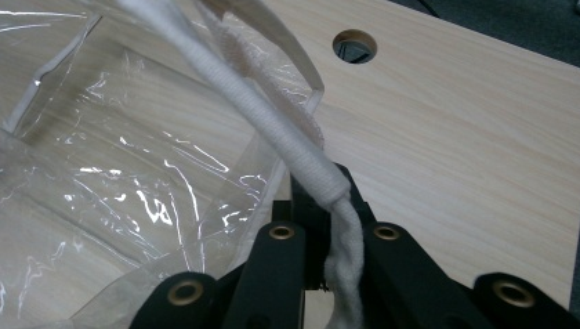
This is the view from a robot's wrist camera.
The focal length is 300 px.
Depth to the tabletop at <468, 151>, please. Measure in meters. No need to be exact.
0.29 metres
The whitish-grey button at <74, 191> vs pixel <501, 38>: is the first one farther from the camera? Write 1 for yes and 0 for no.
This photo doesn't show any whitish-grey button.
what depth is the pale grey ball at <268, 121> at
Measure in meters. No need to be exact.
I can't answer that: there isn't a pale grey ball in the photo.
Need to know the nearer one: pixel <118, 248> or pixel <72, 54>.
pixel <118, 248>
